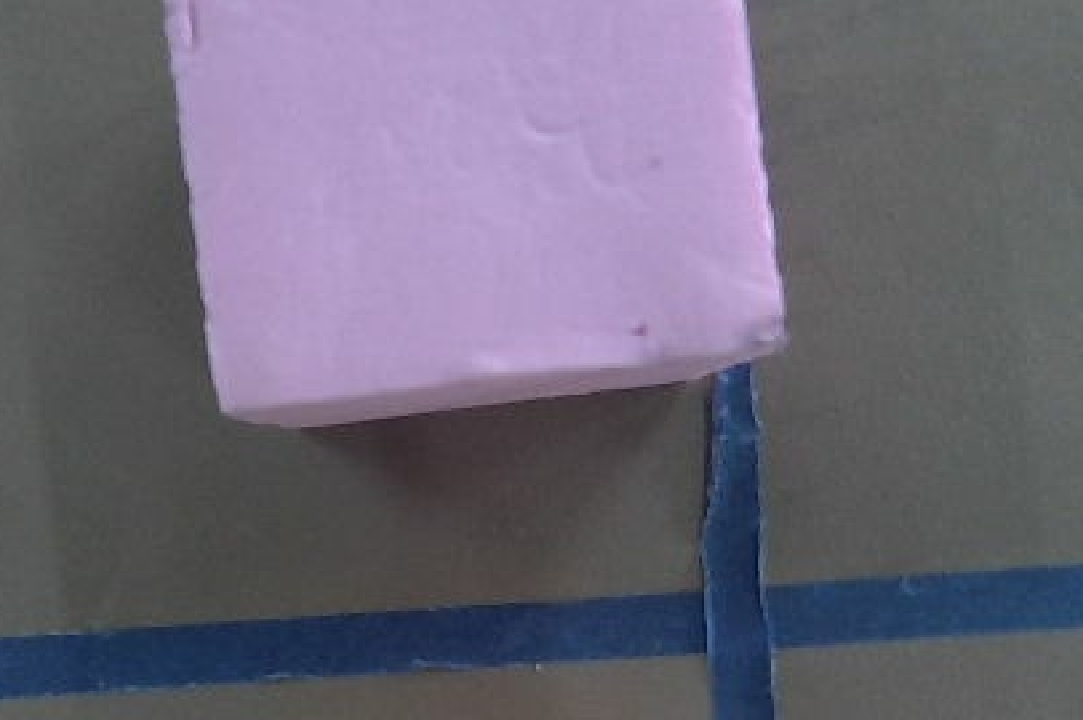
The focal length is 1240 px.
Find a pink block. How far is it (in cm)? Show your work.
Pixel: (465, 62)
Opposite edges: (186, 155), (749, 81)
Size in pixels = √((749 − 186)² + (155 − 81)²) = 568 px
Physical size ≈ 6.1 cm
Distance from the camera = focal length × physical size ÷ size in pixels = 1240 × 6.1 ÷ 568 = 13.3 cm
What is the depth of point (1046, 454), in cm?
18.9
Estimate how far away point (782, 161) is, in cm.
19.0
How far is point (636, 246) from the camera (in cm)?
13.3
